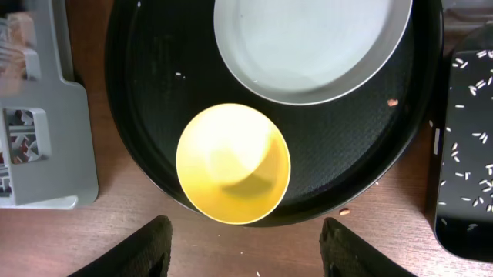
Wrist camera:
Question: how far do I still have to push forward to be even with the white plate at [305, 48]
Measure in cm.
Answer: I'd say 21.0 cm.

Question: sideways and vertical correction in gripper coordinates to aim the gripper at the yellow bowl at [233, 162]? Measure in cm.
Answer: Go 1.3 cm left and 7.6 cm down.

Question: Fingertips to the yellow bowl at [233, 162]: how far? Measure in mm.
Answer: Around 196 mm to the yellow bowl at [233, 162].

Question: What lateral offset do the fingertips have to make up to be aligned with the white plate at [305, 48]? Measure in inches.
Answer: For the white plate at [305, 48]: 2.5 in right.

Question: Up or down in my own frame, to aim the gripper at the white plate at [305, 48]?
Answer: It's up.

